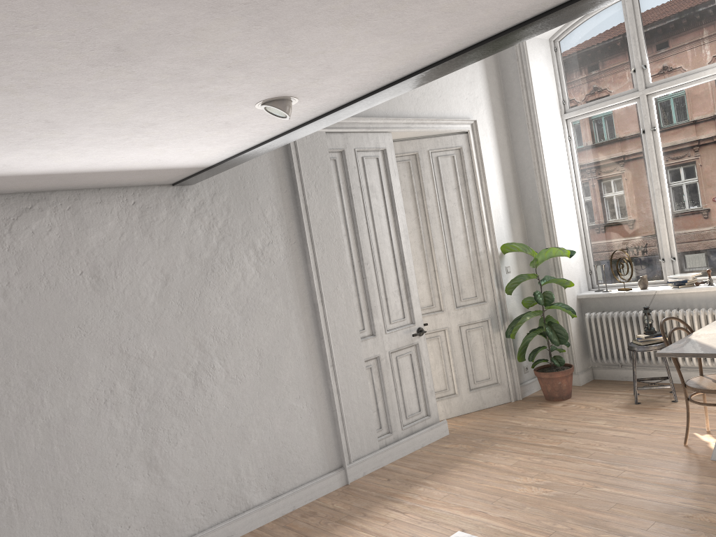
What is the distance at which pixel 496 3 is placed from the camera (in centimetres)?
185

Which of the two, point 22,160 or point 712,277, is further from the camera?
point 712,277

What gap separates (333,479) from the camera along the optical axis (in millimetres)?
4828

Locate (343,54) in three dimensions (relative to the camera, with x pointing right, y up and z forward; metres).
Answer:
(-0.05, 0.74, 2.08)

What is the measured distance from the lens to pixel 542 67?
21.7 feet

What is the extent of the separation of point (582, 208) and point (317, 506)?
4298 millimetres

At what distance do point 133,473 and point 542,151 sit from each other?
495 cm

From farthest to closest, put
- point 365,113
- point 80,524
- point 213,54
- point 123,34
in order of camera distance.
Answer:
point 365,113 → point 80,524 → point 213,54 → point 123,34

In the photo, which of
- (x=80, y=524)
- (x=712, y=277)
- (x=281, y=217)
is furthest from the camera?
(x=712, y=277)

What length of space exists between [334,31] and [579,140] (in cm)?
551

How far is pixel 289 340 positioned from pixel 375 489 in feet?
4.30

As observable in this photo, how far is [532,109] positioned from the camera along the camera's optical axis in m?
6.52

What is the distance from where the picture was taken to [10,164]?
9.31ft

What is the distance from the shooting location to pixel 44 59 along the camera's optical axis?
169cm

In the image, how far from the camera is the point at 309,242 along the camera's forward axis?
4.89 m

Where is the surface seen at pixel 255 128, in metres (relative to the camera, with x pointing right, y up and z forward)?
(-0.49, 0.69, 2.95)

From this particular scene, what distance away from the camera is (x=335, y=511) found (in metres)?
4.43

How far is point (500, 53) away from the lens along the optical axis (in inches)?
264

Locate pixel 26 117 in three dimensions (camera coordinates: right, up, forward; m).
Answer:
(-1.16, 0.55, 2.17)

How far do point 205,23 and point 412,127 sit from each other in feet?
14.1

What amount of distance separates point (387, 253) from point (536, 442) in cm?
202

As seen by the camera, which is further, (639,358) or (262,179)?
(639,358)

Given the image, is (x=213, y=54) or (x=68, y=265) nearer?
(x=213, y=54)
